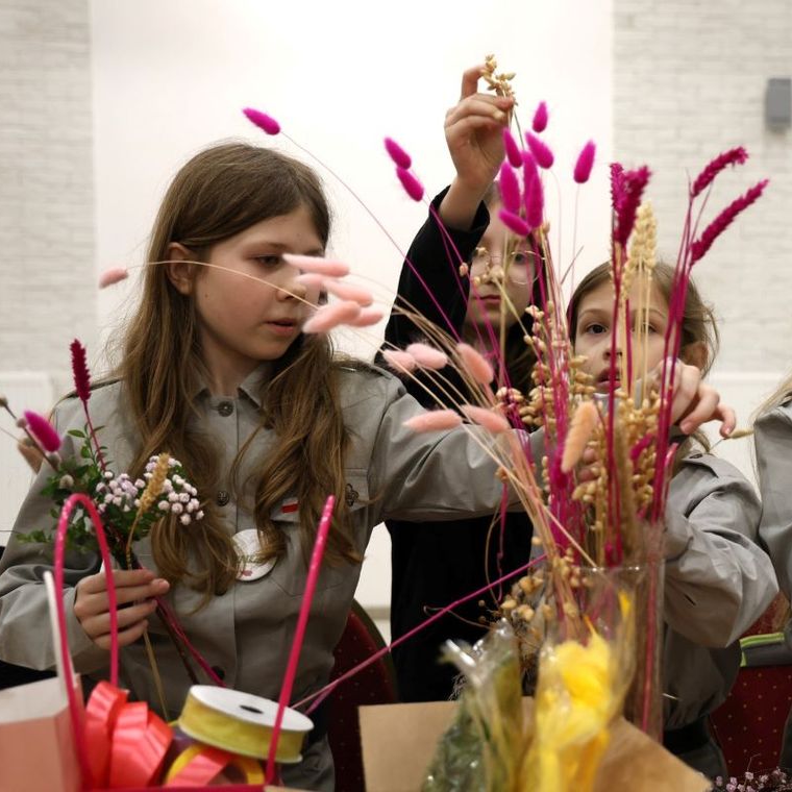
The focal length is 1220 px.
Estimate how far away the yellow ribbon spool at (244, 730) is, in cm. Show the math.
Edge pixels: (184, 704), (304, 744)
Physical size ≈ 11.6 cm
Size in pixels = √((304 − 184)² + (744 − 704)²) = 126 px
Depth = focal length × physical size ÷ size in pixels = 1220 × 11.6 ÷ 126 = 112.3 cm
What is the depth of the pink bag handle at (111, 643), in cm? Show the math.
Edge pixels: (78, 494), (100, 790)
Physical size ≈ 27.9 cm
Size in pixels = √((100 − 78)² + (790 − 494)²) = 297 px
Depth = focal length × physical size ÷ size in pixels = 1220 × 27.9 ÷ 297 = 114.6 cm
